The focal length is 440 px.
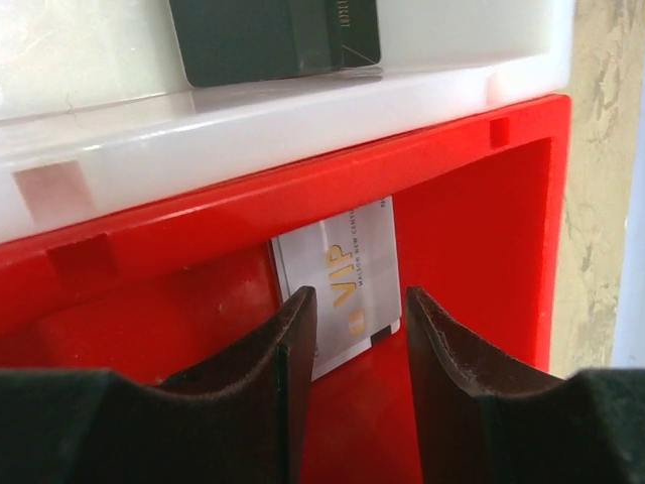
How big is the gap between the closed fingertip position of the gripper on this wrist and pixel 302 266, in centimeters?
2.7

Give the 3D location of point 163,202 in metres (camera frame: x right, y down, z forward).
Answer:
(-0.023, -0.006, 0.066)

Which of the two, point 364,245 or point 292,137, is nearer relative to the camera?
point 292,137

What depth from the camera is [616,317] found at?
0.391 m

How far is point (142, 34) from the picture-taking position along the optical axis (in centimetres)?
12.5

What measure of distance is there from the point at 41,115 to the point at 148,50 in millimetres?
32

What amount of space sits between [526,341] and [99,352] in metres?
0.140

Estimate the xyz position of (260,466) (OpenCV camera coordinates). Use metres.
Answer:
(-0.010, 0.036, 0.070)

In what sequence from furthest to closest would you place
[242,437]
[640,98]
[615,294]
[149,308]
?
[615,294]
[640,98]
[149,308]
[242,437]

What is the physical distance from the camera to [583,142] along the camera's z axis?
277 mm

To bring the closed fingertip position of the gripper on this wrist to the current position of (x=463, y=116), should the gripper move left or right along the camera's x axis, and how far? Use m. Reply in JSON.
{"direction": "right", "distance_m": 0.019}

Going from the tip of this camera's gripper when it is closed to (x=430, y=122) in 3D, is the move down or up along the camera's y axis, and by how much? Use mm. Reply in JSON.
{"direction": "up", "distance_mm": 43}

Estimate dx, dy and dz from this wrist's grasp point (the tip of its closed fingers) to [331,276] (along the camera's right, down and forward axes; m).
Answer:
(-0.009, -0.004, 0.024)

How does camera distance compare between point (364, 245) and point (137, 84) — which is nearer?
point (137, 84)

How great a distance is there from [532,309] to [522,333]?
0.012 m

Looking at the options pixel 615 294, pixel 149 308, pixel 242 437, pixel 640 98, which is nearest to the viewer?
pixel 242 437

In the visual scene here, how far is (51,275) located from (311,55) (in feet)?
0.362

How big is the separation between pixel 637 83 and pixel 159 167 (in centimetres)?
36.8

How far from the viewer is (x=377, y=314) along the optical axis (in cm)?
19.2

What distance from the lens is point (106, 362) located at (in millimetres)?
140

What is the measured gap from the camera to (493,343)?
162mm

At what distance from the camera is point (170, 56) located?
0.130 metres

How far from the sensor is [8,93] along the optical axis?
113 mm

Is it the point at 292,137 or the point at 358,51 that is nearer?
the point at 292,137

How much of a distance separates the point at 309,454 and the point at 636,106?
342 millimetres

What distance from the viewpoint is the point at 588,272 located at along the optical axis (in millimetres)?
330

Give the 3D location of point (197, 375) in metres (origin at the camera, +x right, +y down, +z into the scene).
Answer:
(-0.021, 0.023, 0.076)
